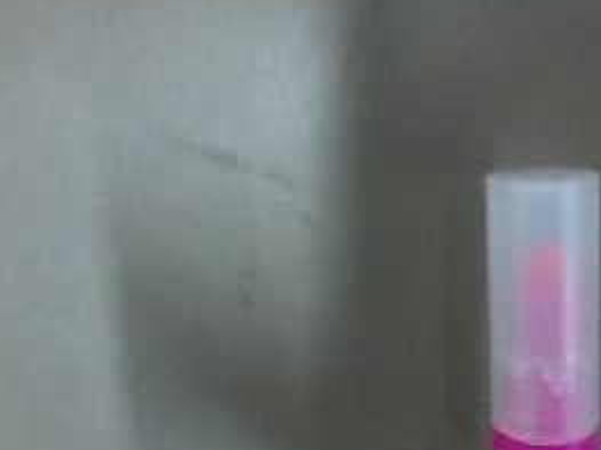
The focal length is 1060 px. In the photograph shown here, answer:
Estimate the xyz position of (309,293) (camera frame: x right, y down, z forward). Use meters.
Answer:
(0.002, 0.010, 0.163)

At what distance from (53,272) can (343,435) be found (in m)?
0.050

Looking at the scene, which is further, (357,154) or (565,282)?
(357,154)

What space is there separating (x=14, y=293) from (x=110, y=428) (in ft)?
0.083

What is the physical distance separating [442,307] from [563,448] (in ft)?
0.104

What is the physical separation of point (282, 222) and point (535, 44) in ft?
0.151

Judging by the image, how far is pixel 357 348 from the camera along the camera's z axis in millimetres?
165

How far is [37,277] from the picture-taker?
16.7 centimetres

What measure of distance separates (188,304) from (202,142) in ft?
0.082

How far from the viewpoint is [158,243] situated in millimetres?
164

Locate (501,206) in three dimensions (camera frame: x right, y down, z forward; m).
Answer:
(0.027, -0.002, 0.139)

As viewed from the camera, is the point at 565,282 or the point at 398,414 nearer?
the point at 565,282

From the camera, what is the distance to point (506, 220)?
13.8 centimetres

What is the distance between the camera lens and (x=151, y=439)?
17.1 centimetres

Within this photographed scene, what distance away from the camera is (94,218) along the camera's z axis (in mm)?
164

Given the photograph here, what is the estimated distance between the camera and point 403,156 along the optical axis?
15.7cm

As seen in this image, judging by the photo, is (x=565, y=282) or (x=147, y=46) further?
(x=147, y=46)

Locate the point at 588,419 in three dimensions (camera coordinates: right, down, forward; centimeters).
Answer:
(3.9, 2.6, 14.0)

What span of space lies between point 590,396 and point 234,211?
0.193 feet

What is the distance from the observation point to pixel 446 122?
0.155m

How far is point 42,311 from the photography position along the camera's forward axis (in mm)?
168
